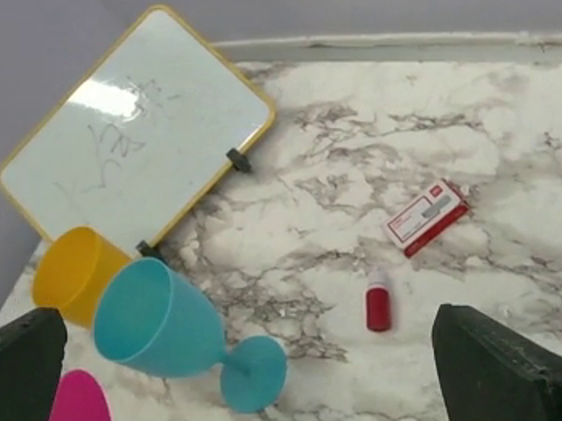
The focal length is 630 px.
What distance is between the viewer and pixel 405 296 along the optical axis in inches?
21.41

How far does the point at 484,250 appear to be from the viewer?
0.53 meters

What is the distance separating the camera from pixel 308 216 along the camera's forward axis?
0.65 meters

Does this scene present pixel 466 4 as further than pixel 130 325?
Yes

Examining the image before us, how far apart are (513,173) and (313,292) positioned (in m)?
0.21

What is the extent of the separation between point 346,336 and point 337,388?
4.6cm

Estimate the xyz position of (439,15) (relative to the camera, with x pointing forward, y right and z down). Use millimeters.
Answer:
(668, 166, -204)

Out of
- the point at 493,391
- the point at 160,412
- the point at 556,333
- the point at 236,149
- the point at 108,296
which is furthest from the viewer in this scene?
the point at 236,149

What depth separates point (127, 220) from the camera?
0.73m

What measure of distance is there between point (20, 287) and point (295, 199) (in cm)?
44.5

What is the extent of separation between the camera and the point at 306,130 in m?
0.72

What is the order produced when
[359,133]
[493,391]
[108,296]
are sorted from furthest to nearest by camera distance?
[359,133], [108,296], [493,391]

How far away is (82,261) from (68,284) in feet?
0.08

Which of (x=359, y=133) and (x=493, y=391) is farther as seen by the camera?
(x=359, y=133)

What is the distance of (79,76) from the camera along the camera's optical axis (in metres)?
0.96

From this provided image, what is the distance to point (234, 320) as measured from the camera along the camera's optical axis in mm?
633

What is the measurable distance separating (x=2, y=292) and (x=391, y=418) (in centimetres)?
65.0

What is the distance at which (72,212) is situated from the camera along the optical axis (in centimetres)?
73.8

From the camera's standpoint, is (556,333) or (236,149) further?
(236,149)

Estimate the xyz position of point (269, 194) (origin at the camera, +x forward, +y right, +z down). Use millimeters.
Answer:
(697, -12, -17)

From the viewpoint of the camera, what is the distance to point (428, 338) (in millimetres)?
514

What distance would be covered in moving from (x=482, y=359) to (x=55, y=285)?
519mm

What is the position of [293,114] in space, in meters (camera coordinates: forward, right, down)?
(0.743, 0.015, -0.111)
